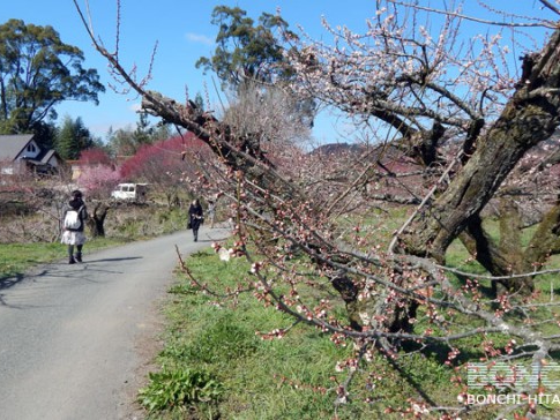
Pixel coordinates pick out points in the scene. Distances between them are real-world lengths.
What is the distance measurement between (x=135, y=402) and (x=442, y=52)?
5.27 metres

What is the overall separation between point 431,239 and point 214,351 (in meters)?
2.70

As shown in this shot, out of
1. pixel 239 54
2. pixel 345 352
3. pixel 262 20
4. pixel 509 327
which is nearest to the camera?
pixel 509 327

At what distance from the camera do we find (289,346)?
215 inches

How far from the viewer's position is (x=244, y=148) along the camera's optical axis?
15.5 ft

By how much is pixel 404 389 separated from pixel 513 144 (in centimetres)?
262

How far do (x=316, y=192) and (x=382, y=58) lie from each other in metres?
1.94

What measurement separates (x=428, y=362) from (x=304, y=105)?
5.74m

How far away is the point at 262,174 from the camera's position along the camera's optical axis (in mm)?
4248

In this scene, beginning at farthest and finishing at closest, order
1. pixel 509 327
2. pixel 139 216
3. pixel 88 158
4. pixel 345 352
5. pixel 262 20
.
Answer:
1. pixel 88 158
2. pixel 139 216
3. pixel 262 20
4. pixel 345 352
5. pixel 509 327

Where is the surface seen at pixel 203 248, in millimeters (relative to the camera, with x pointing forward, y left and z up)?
(14131, 2401, -1216)

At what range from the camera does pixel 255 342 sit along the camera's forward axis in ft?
18.0

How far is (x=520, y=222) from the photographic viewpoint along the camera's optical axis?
844cm

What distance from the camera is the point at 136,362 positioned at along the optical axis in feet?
16.2

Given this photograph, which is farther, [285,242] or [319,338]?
[319,338]

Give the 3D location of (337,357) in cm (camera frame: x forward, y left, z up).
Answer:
(516, -66, -168)

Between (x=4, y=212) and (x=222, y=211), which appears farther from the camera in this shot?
(x=4, y=212)

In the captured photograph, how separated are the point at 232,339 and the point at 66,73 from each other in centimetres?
5321

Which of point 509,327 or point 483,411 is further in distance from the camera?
point 483,411

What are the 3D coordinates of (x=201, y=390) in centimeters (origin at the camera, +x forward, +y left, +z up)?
(414, 73, -167)

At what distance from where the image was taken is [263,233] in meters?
3.61

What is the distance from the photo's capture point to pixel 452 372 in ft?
16.1

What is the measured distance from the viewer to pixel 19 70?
4736 centimetres
